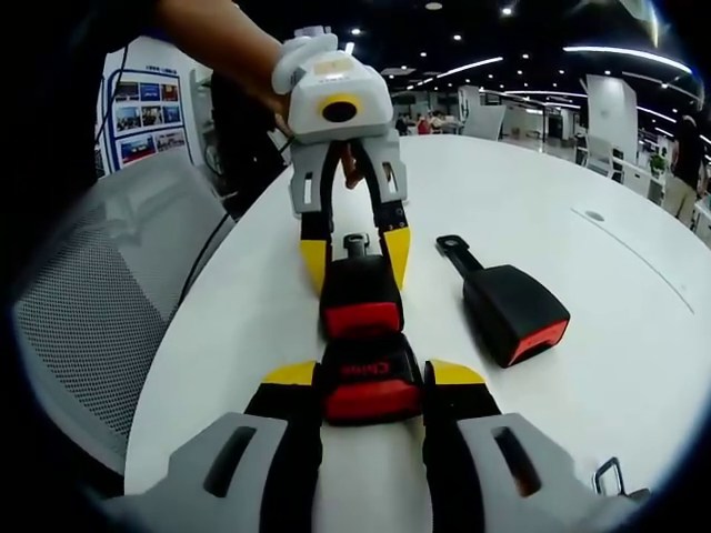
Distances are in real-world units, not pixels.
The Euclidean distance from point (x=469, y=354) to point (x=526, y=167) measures 68.3 cm.
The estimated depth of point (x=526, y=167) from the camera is 54.0 cm.
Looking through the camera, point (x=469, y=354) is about 12.6 cm away.
